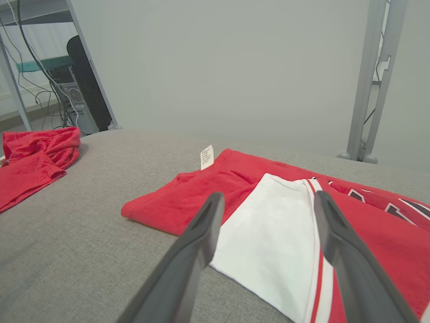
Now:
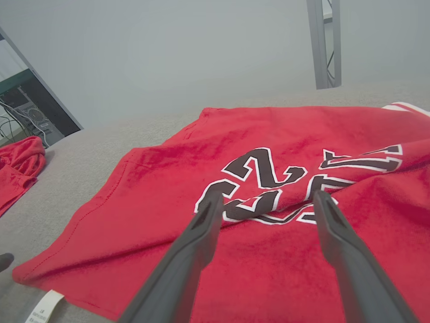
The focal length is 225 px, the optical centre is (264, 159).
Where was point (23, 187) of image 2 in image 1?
[50, 177]
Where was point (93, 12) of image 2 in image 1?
[163, 27]
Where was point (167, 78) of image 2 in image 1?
[209, 101]
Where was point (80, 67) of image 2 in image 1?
[134, 69]
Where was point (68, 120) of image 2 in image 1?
[102, 108]
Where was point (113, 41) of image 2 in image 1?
[172, 57]
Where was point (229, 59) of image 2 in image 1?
[273, 101]
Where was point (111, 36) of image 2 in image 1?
[171, 52]
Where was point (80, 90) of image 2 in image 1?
[125, 89]
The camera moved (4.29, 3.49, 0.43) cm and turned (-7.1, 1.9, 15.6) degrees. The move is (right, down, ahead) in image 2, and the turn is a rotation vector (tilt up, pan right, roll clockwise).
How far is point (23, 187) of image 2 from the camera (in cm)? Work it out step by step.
Same point in image 1: (50, 177)
Lens distortion: too large to triangulate
Depth by eye ≈ 33.4 cm
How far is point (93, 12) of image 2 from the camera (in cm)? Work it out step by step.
Same point in image 1: (163, 27)
Lens distortion: too large to triangulate
Depth by eye ≈ 59.8 cm
